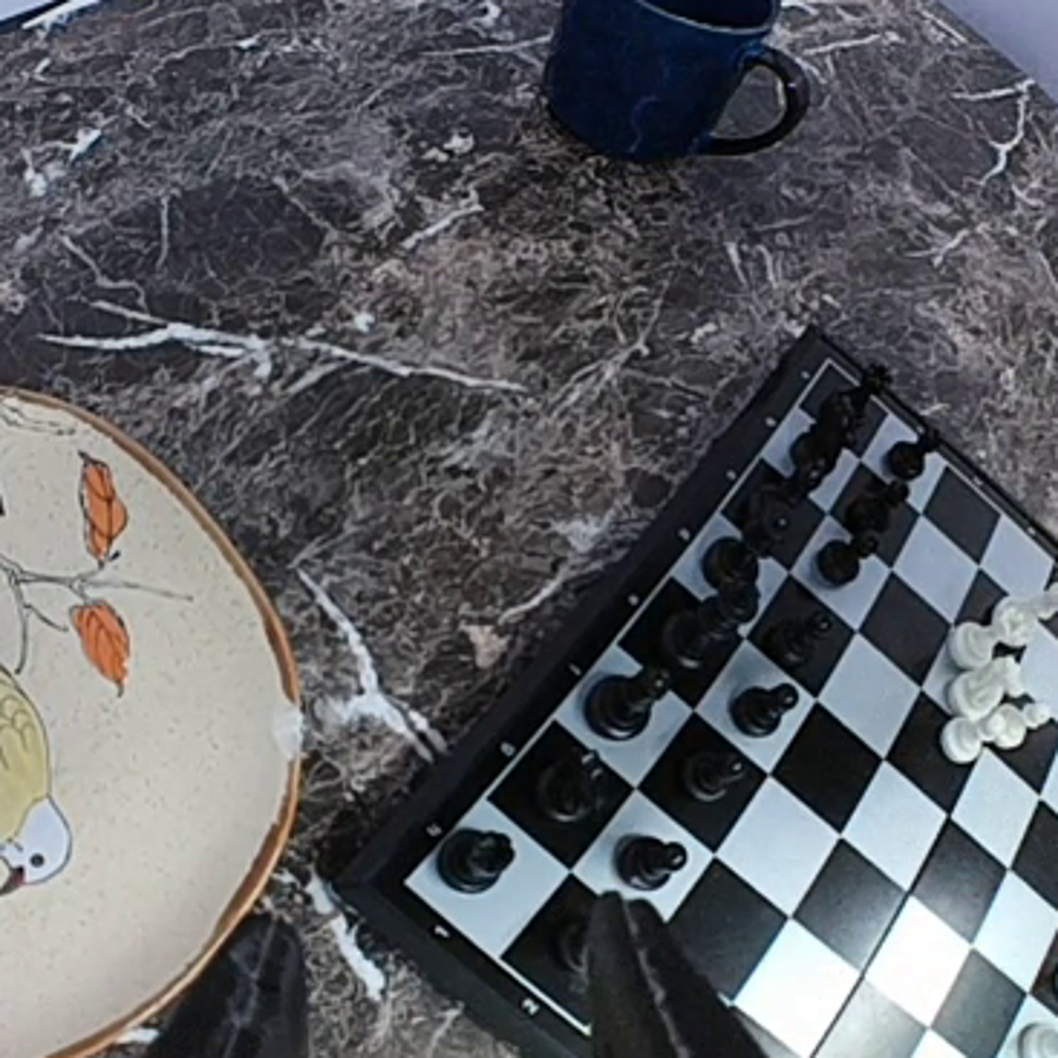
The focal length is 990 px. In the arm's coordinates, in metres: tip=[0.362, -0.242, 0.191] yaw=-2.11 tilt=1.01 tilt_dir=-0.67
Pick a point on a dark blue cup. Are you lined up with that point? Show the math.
Dark blue cup: at (664, 36)
Where the gripper would land, going straight down: (309, 980)
Error right in the image ≈ 0.114 m
Error up in the image ≈ 0.326 m
Image right, in the arm's axes = (cos(yaw), sin(yaw)) = (cos(-2.11), sin(-2.11)) = (-0.513, -0.858)
Image up, in the arm's axes = (-sin(yaw), cos(yaw)) = (0.858, -0.513)
Move = error right × image right + error up × image up = 0.114 × (-0.513, -0.858) + 0.326 × (0.858, -0.513) = (0.221, -0.265) m
New position = tip + move = (0.362, -0.242) + (0.221, -0.265) = (0.583, -0.507) m
Length of the move = √(0.221² + (-0.265)²) = 0.345 m
Lined up (within 0.02 m)? 0.345 ≥ 0.02, so no
